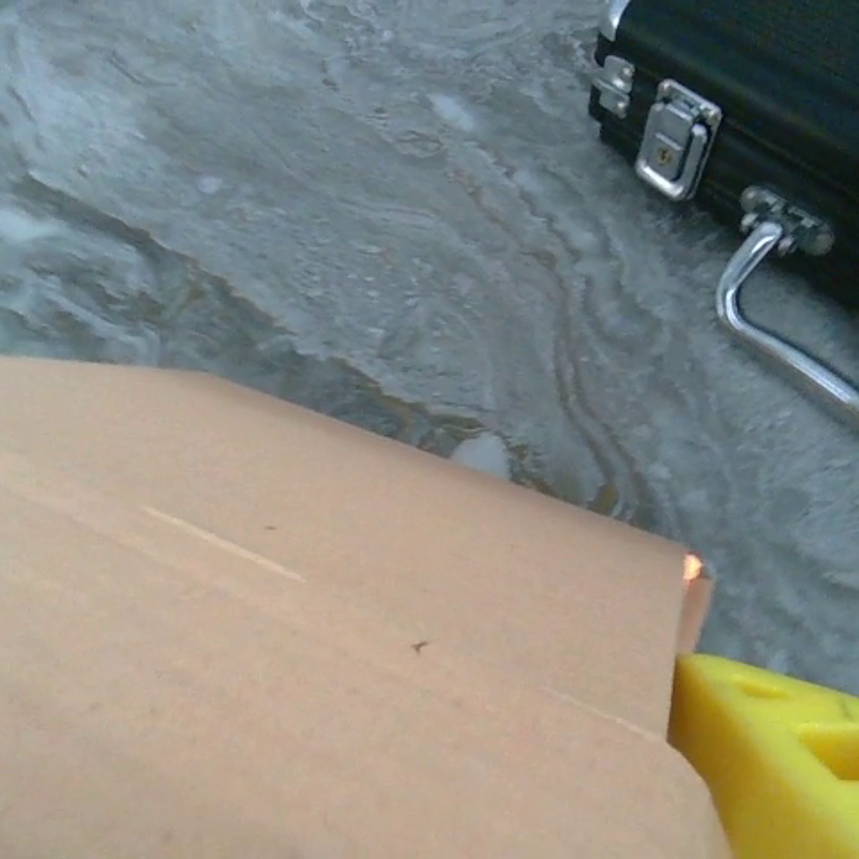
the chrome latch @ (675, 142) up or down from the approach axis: up
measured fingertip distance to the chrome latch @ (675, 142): 225 millimeters
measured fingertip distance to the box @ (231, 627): 33 millimeters
